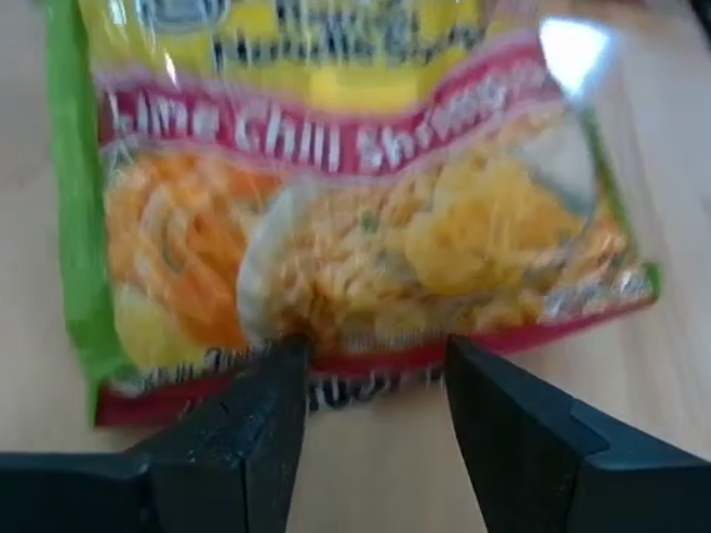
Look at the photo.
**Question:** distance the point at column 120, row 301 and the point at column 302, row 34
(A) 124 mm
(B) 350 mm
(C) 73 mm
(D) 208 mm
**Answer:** (C)

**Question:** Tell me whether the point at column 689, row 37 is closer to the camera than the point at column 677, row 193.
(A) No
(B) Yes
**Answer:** (A)

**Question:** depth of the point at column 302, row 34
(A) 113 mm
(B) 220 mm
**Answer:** (A)

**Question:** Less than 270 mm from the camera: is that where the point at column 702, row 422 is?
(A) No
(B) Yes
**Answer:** (B)

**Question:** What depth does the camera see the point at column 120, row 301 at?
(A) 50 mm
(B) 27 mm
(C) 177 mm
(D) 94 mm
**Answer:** (D)

